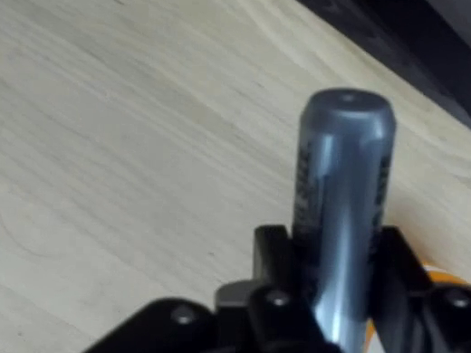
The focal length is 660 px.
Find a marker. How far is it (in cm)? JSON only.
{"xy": [345, 120], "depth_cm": 14.7}
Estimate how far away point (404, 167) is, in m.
0.333
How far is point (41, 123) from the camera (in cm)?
31.3
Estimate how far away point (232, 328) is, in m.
0.128
